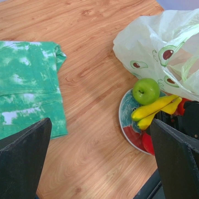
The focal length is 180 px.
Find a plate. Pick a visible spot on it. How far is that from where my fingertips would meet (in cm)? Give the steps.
Where the fingertips would meet: at (100, 124), depth ≈ 14.9 cm
Plate: at (126, 124), depth ≈ 52.5 cm
Ahead = object depth − fingertip depth = 52.5 − 14.9 = 37.6 cm
Right of the fingertips ≈ 7.4 cm
Down from the fingertips ≈ 5.0 cm
Straight-line distance = √(ahead² + right² + down²) = √(37.6² + 7.4² + 5.0²) = 38.6 cm
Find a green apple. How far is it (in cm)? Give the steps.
Location: (146, 90)
Opposite edges: (136, 101), (156, 81)
Size in the image = √((156 − 136)² + (101 − 81)²) = 28 px
Physical size ≈ 7.8 cm
Distance = focal length × physical size / size in the image = 180 × 7.8 / 28 = 50.1 cm
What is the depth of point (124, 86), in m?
0.592
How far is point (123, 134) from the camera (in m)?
0.528
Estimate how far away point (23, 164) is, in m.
0.097
